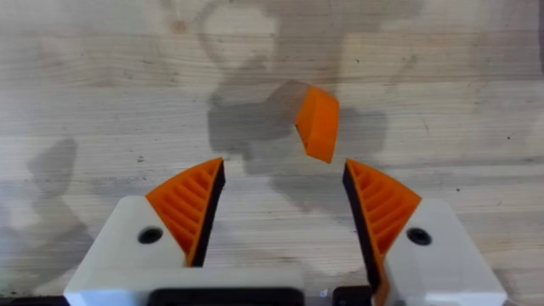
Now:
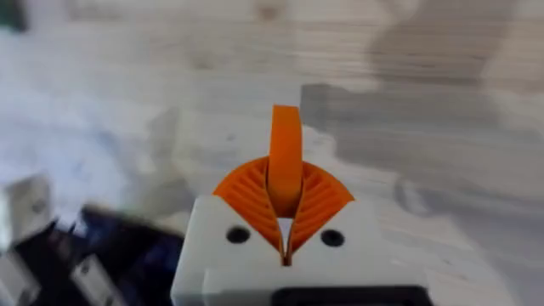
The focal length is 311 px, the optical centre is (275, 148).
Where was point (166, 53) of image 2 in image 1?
[47, 76]
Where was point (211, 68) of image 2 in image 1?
[110, 87]
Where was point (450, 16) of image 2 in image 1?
[335, 25]
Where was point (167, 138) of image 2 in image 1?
[56, 176]
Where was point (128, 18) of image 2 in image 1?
out of view
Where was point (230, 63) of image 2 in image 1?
[134, 80]
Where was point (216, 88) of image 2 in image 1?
[118, 109]
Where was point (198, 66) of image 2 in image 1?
[93, 87]
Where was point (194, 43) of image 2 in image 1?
[86, 62]
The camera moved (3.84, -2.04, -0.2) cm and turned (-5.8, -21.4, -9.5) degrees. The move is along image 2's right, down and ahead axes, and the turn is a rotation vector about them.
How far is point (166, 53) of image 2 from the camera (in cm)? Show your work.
Match in image 1: (47, 76)
Lens distortion: small
Without the rotation = (47, 76) rotated by (5.8, 21.4, 9.5) degrees = (203, 33)
Shift in x = 203 - 166 = 37 px
Pixels from centre = 203 - 275 = -72 px
Depth = (focal length * move right - pixels from centre * move ahead) / shift = (311 * 3.84 - (-72) * (-0.2)) / 37 = (1194.24 - 14.4) / 37 = 1179.84 / 37 = 31.9 cm
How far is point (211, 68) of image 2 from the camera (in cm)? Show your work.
Match in image 1: (110, 87)
Lens distortion: small
Without the rotation = (110, 87) rotated by (5.8, 21.4, 9.5) degrees = (250, 46)
Shift in x = 250 - 211 = 39 px
Pixels from centre = 250 - 275 = -25 px
Depth = (focal length * move right - pixels from centre * move ahead) / shift = (311 * 3.84 - (-25) * (-0.2)) / 39 = (1194.24 - 5) / 39 = 1189.24 / 39 = 30.5 cm
